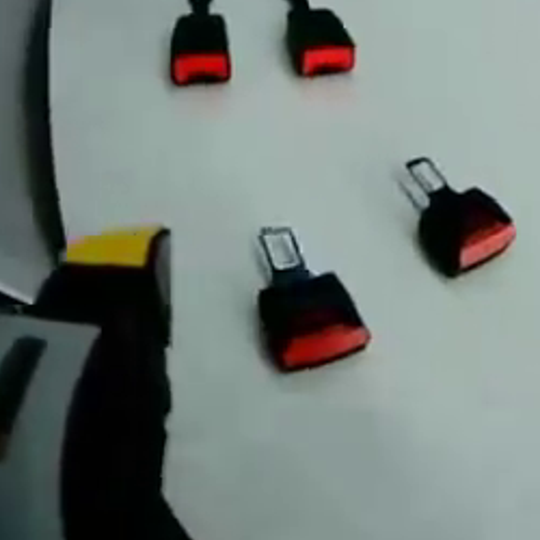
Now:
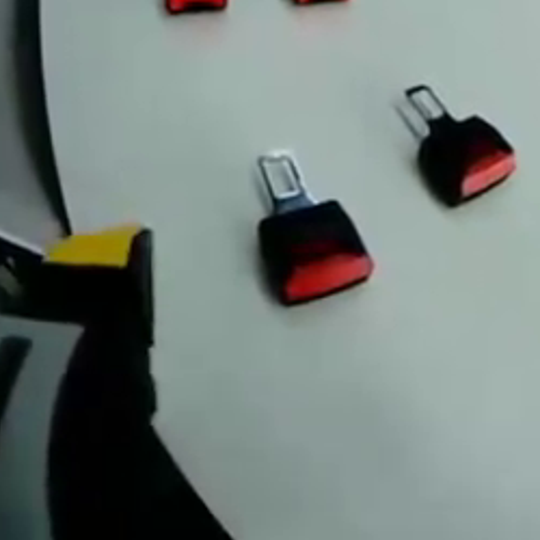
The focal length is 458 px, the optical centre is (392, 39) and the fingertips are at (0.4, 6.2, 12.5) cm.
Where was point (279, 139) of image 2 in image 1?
[281, 212]
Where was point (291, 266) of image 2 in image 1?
[290, 335]
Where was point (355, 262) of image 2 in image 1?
[352, 332]
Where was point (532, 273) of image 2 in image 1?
[531, 340]
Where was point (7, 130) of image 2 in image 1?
[17, 197]
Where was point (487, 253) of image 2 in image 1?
[485, 323]
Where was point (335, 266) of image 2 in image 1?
[333, 336]
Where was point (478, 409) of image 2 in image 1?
[476, 472]
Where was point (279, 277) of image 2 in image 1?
[277, 345]
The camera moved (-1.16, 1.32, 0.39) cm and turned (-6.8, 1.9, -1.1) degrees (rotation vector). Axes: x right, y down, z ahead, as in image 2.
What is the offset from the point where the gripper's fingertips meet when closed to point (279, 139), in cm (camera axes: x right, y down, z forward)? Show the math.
Same point in image 1: (281, 212)
Lens distortion: too large to triangulate
Estimated depth ≈ 27.8 cm
Right of the camera ≈ -7.1 cm
Down from the camera ≈ 6.3 cm
Offset = (right, down, depth) - fingertips = (-7.1, 6.3, 27.8) - (0.4, 6.2, 12.5) = (-7.5, 0.1, 15.3) cm
Between the fingers? no
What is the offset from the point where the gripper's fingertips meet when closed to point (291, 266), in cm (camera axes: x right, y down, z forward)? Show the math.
Same point in image 1: (290, 335)
Lens distortion: too large to triangulate
Estimated depth ≈ 19.8 cm
Right of the camera ≈ -4.9 cm
Down from the camera ≈ 11.0 cm
Offset = (right, down, depth) - fingertips = (-4.9, 11.0, 19.8) - (0.4, 6.2, 12.5) = (-5.3, 4.8, 7.3) cm
Between the fingers? no
